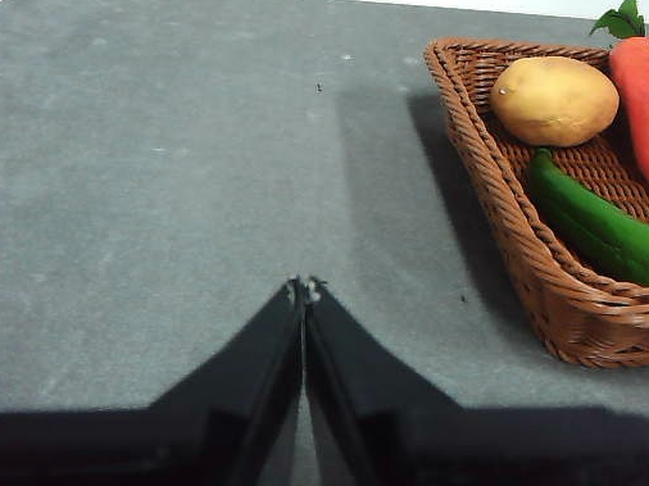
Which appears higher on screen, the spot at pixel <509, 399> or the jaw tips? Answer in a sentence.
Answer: In the image, the jaw tips appear higher than the spot at pixel <509, 399>.
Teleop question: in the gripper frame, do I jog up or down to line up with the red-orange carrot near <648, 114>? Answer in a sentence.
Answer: In the tool frame, pointing straight at the red-orange carrot near <648, 114> requires the gripper to move down.
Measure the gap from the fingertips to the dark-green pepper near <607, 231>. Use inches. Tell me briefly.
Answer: Close to 9.0 in.
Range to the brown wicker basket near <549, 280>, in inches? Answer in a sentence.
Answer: I'd estimate 9.0 in.
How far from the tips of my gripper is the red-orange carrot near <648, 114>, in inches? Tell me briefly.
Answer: About 14.0 in straight-line.
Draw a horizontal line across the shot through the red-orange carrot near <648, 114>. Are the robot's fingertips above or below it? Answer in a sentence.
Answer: The robot's fingertips appear below the red-orange carrot near <648, 114> in the shot.
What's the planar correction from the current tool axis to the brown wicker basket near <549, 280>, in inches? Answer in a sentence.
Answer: In the tool frame, pointing the fingers straight at the brown wicker basket near <549, 280> calls for a shift of 3.7 in to the right and 1.8 in down.
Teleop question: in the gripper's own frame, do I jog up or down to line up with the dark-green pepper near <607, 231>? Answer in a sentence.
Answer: For pointing at the dark-green pepper near <607, 231>, the required vertical shift in the gripper's own frame is down.
